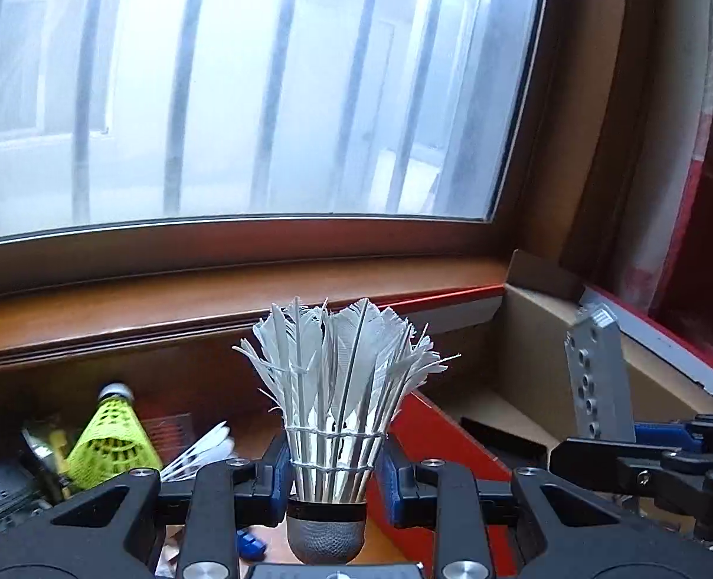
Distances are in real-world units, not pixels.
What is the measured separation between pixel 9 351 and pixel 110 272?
0.131 metres

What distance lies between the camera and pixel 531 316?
45.0 centimetres

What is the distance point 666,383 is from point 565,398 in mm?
111

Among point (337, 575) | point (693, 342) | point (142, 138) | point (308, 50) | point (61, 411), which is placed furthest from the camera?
point (693, 342)

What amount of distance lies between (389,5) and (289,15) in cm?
15.2

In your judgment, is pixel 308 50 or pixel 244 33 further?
pixel 308 50

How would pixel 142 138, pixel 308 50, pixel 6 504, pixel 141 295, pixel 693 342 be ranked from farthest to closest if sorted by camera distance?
pixel 693 342
pixel 308 50
pixel 142 138
pixel 141 295
pixel 6 504

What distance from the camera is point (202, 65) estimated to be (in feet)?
1.475

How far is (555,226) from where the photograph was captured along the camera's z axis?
0.587 m

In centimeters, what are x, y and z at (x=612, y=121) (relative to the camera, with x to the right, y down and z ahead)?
(35.2, -24.0, 50.7)

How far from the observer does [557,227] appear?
58.5 cm

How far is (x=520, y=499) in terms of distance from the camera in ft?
0.275

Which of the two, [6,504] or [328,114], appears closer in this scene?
[6,504]

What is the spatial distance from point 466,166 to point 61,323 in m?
0.599

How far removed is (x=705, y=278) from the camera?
65.7 cm

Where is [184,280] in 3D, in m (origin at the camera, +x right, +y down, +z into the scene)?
(-0.155, -0.011, 0.379)

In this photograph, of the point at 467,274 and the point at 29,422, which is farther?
the point at 467,274

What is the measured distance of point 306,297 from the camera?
394mm

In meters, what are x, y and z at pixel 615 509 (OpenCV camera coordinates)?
(0.054, 0.043, 0.071)

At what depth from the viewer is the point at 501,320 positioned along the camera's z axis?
46.7 cm

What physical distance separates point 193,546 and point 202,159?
51.5 centimetres

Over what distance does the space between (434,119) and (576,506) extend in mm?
673

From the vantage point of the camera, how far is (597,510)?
0.071 m
